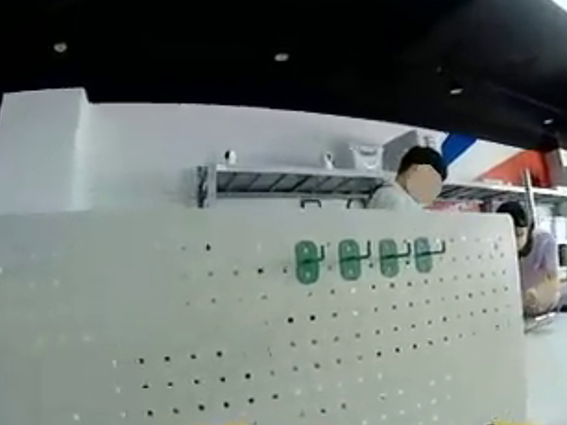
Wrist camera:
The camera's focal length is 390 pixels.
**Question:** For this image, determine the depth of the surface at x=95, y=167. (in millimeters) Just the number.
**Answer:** 2728

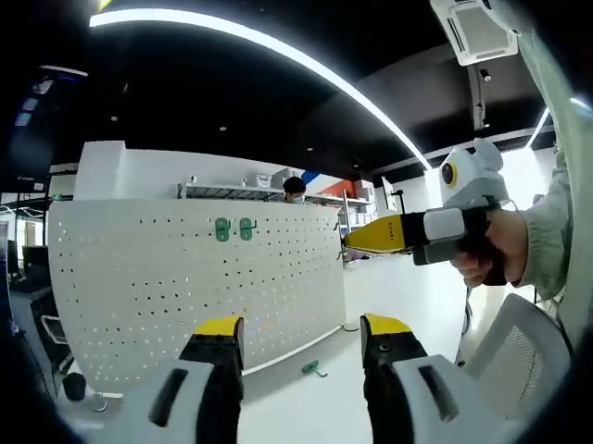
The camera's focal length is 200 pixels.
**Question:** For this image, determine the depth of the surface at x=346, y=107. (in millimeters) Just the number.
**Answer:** 2513

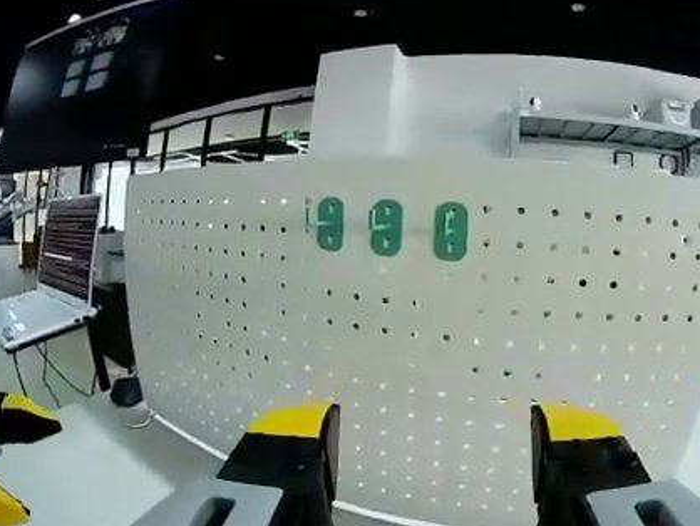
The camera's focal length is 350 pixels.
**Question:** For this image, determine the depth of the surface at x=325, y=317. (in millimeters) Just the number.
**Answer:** 314

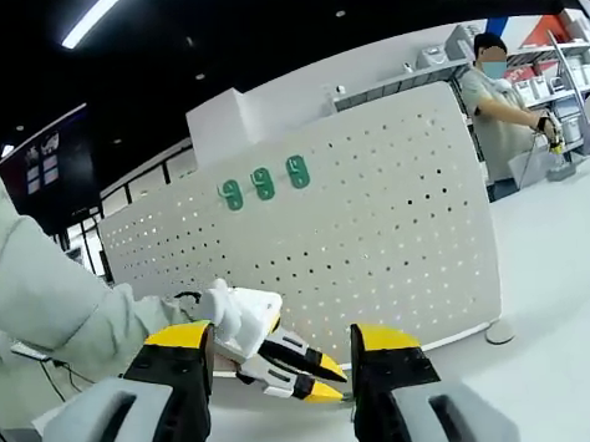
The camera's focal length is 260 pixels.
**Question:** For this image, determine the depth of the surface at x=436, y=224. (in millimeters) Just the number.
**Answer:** 316

